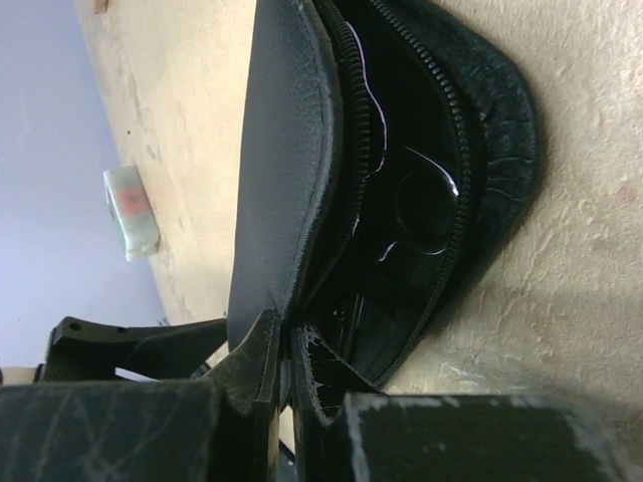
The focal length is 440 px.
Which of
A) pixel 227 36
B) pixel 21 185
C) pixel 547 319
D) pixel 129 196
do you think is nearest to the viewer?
pixel 547 319

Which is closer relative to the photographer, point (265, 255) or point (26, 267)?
point (265, 255)

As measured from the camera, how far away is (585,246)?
9.6cm

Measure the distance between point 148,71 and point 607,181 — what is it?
1.248ft

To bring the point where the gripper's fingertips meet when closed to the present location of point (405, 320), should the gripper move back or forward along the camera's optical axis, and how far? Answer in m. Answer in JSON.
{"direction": "back", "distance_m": 0.018}

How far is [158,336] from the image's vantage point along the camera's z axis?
0.998 feet

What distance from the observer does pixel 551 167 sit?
0.319 ft

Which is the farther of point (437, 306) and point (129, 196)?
point (129, 196)

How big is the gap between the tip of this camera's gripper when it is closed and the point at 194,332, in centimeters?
18.7

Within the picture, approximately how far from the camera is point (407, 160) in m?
0.112

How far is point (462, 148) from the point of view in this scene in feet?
0.324

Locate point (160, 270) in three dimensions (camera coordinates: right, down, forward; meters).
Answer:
(-0.252, 0.046, 0.664)

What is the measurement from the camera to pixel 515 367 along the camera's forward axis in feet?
0.398

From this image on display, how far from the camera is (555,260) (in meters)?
0.102

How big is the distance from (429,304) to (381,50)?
67mm

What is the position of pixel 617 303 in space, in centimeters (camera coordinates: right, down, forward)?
(6.1, 1.3, 9.3)

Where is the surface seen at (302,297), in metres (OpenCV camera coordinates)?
(-0.005, 0.016, 0.120)

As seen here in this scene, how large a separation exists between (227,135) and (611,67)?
20.6 cm

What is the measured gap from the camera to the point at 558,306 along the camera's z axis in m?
0.105

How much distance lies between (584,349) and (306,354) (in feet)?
0.208

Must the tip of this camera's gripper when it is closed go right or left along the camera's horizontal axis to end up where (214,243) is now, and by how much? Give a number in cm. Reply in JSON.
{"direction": "left", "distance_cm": 7.5}

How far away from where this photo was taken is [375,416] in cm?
3.2

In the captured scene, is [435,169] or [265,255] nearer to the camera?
[435,169]

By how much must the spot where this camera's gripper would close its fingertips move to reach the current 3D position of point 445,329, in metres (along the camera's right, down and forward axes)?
(0.051, 0.000, -0.007)

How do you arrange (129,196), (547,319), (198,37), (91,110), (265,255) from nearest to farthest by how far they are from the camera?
(547,319) < (265,255) < (198,37) < (129,196) < (91,110)

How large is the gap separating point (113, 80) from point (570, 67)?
0.595 meters

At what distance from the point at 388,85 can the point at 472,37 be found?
0.021m
